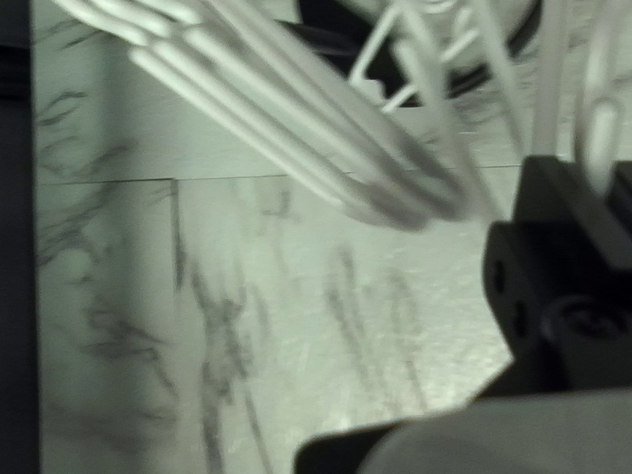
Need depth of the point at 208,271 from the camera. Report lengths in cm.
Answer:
~54.4 cm
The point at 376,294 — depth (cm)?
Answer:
~47.2 cm
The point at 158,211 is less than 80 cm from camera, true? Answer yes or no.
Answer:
yes
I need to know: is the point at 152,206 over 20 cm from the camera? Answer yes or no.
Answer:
yes
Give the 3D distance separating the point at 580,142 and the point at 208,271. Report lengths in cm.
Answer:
~41.3 cm
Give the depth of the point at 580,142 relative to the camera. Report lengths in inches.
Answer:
~5.9 in
